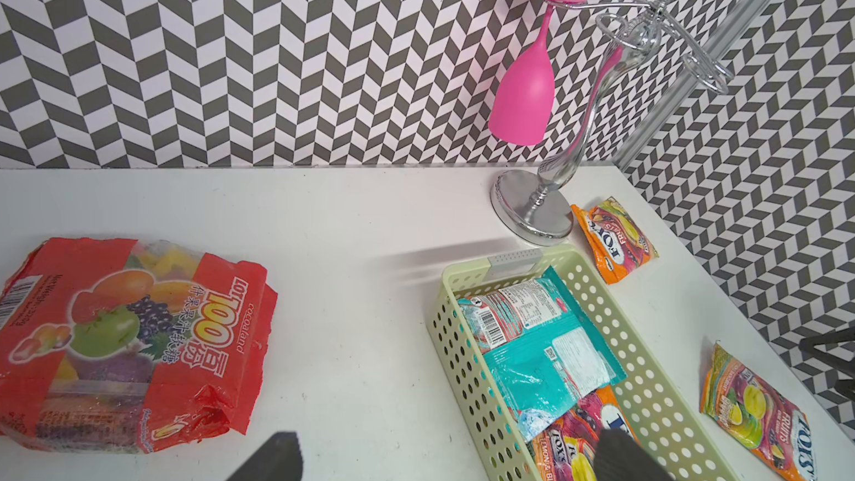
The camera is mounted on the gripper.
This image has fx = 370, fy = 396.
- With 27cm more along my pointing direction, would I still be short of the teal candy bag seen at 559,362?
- Nope
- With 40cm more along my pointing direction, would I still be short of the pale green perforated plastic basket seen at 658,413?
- Nope
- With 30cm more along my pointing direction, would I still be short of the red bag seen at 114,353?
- Nope
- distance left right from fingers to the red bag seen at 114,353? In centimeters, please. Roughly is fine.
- Left: 22cm
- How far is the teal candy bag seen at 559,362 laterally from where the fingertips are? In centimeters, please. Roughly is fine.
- Right: 14cm
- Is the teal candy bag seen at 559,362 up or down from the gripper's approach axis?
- Down
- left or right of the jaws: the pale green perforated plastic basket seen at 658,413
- Right
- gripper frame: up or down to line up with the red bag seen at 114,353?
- Down
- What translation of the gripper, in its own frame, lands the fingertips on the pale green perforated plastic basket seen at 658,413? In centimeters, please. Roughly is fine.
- Right: 25cm, down: 27cm, forward: 21cm
